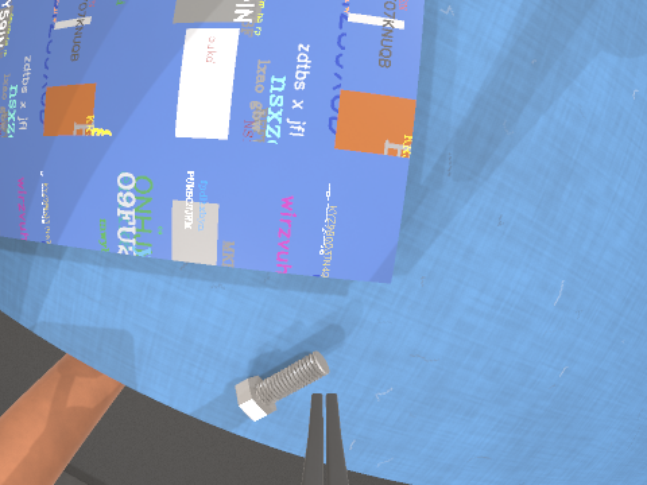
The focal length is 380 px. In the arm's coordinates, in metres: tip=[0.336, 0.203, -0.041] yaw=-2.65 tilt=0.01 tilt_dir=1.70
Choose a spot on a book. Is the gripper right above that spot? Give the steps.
Book: pixel (173, 127)
Going straight down, the gripper lands at: (324, 343)
Error right in the picture ≈ -0.044 m
Error up in the picture ≈ 0.079 m
Picture right, in the arm's axes = (cos(yaw), sin(yaw)) = (cos(-2.65), sin(-2.65)) = (-0.882, -0.472)
Picture up, in the arm's axes = (-sin(yaw), cos(yaw)) = (0.472, -0.882)
Move = error right × picture right + error up × picture up = -0.044 × (-0.882, -0.472) + 0.079 × (0.472, -0.882) = (0.076, -0.049) m
Target = tip + move = (0.336, 0.203) + (0.076, -0.049) = (0.412, 0.154) m
Distance to move = √(0.076² + (-0.049)²) = 0.090 m
Lined up (within 0.02 m)? 0.090 ≥ 0.02, so no
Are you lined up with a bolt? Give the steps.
Bolt: pixel (279, 385)
Going straight down, the gripper lands at: (324, 343)
Error right in the picture ≈ -0.016 m
Error up in the picture ≈ -0.012 m
Picture right, in the arm's axes = (cos(yaw), sin(yaw)) = (cos(-2.65), sin(-2.65)) = (-0.882, -0.472)
Picture up, in the arm's axes = (-sin(yaw), cos(yaw)) = (0.472, -0.882)
Move = error right × picture right + error up × picture up = -0.016 × (-0.882, -0.472) + (-0.012) × (0.472, -0.882) = (0.008, 0.018) m
Target = tip + move = (0.336, 0.203) + (0.008, 0.018) = (0.344, 0.221) m
Distance to move = √(0.008² + 0.018²) = 0.01970 m
Lined up (within 0.02 m)? 0.01970 < 0.02, so yes
